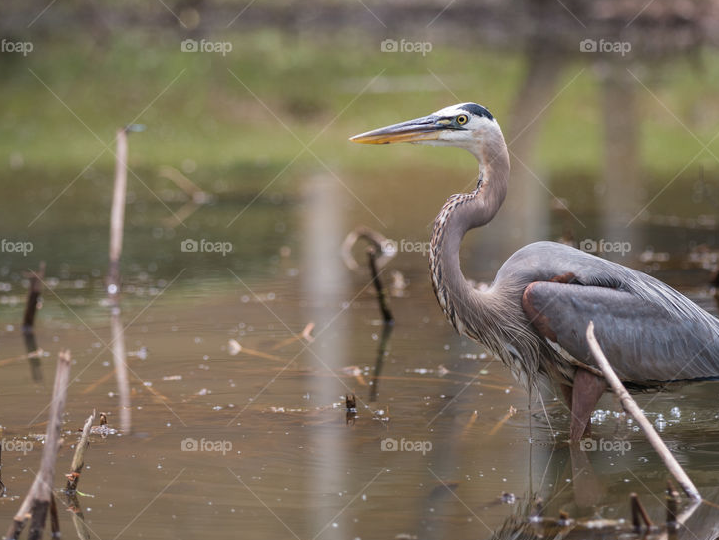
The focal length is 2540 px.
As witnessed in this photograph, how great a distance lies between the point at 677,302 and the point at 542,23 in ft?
193

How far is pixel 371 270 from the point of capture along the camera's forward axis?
61.9 feet

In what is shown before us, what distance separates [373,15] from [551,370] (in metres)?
62.6

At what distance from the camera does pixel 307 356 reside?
16.1 meters

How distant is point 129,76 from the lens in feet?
165

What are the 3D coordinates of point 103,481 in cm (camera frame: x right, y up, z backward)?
(-117, -97, -1161)

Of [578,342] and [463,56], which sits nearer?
[578,342]

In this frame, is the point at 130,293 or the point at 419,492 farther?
the point at 130,293

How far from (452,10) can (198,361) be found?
60.7 m

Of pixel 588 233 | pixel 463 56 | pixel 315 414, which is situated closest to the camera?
pixel 315 414

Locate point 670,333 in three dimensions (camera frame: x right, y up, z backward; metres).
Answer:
(1.58, -0.32, -12.89)

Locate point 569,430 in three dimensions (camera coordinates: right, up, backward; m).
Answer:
(1.10, -0.84, -13.21)

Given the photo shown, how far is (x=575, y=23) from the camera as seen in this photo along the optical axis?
6950 centimetres

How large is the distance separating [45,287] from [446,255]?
24.5ft

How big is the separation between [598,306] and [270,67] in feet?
136

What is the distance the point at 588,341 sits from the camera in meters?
11.1

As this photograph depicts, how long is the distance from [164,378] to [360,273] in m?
5.92

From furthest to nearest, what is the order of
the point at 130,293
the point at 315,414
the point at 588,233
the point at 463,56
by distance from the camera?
the point at 463,56
the point at 588,233
the point at 130,293
the point at 315,414

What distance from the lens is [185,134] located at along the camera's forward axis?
36121 millimetres

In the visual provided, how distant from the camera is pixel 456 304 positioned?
42.4ft

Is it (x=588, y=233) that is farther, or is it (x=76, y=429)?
(x=588, y=233)

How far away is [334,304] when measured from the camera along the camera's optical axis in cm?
1875

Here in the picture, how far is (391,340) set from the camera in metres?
16.8
